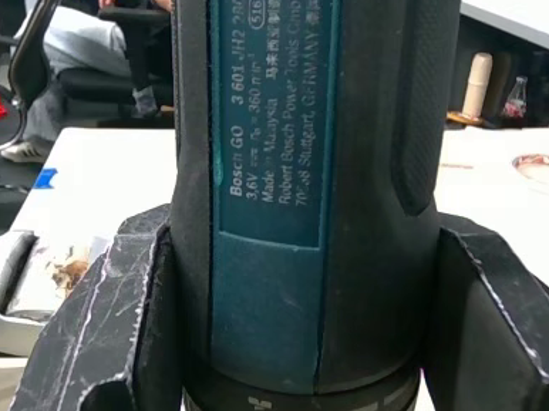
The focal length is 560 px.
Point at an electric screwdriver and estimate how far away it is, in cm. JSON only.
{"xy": [319, 13], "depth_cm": 5.9}
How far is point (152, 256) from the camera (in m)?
0.072
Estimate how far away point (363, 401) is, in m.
0.075
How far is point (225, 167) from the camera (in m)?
0.066
